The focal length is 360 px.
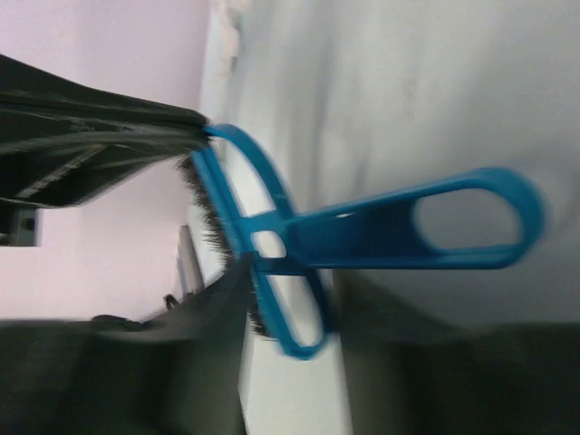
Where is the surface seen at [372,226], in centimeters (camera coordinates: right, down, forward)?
(2.2, 0.2, 9.9)

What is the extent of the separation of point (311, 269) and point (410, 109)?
0.07 m

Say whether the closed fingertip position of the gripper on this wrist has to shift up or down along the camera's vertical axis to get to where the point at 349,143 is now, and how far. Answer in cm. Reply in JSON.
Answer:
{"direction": "up", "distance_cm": 5.1}

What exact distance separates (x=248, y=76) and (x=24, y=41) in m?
0.42

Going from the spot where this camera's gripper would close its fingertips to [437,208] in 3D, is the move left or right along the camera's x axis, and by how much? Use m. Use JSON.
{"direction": "right", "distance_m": 0.046}

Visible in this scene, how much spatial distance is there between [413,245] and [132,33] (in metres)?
0.61

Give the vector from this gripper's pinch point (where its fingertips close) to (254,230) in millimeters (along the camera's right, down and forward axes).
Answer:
(-15, -13, -6)

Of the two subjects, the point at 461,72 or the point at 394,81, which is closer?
the point at 461,72

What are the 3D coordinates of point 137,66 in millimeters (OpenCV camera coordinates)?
(-252, -246, 564)

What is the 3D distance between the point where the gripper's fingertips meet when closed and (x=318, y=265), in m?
0.03

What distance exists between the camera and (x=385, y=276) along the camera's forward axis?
13.0 cm

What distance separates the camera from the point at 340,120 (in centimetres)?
16.7

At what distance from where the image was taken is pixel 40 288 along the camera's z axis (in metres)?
0.65

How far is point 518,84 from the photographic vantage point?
8.8 centimetres

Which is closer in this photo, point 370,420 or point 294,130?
point 370,420

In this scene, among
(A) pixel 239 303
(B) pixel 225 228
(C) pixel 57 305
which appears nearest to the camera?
(A) pixel 239 303

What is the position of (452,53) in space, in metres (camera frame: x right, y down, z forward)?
(0.049, -0.052, 0.108)

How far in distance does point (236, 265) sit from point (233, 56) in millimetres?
300

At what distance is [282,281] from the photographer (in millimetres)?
219

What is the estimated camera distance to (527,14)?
0.09 meters

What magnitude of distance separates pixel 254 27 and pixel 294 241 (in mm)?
260

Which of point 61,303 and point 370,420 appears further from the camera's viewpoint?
point 61,303

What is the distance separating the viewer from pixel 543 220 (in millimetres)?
81

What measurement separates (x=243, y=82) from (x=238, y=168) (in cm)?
8.2

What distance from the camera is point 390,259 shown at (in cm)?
9.9

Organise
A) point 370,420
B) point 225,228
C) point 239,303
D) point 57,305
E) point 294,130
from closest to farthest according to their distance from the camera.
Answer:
point 370,420 → point 239,303 → point 225,228 → point 294,130 → point 57,305

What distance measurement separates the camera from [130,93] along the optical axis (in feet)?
1.89
